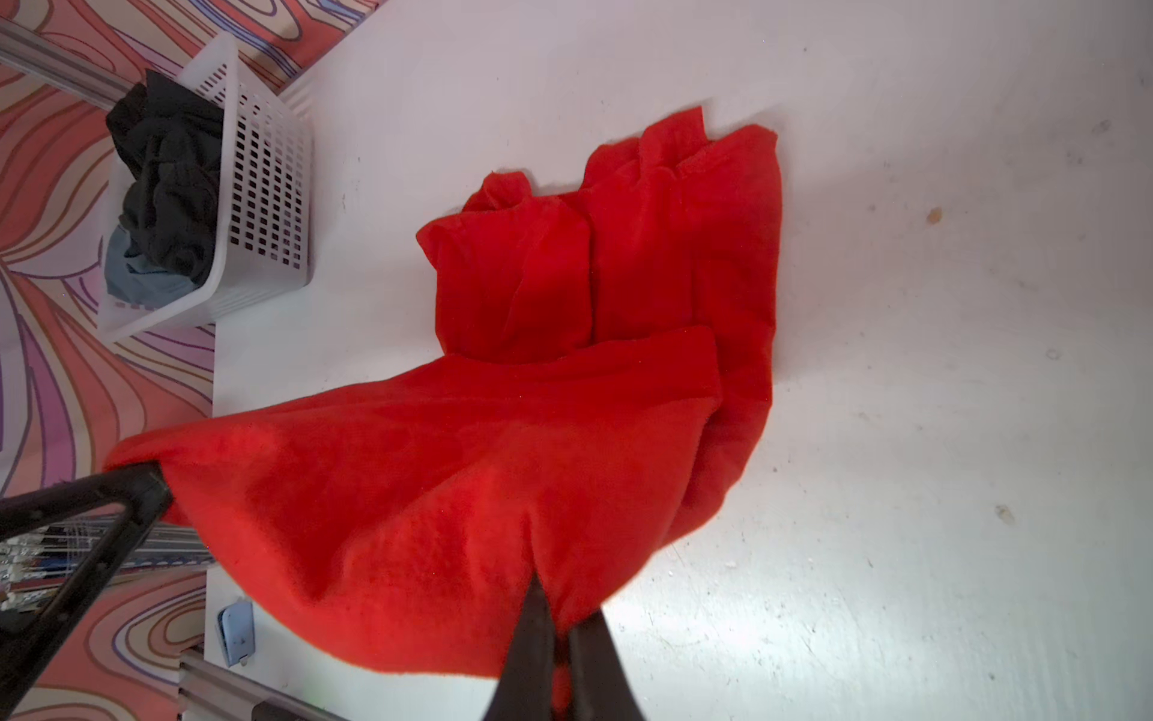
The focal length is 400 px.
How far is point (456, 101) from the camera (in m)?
0.392
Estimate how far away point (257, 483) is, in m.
0.140
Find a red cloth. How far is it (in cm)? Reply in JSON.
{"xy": [626, 253], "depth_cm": 27.1}
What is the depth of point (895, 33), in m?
0.223
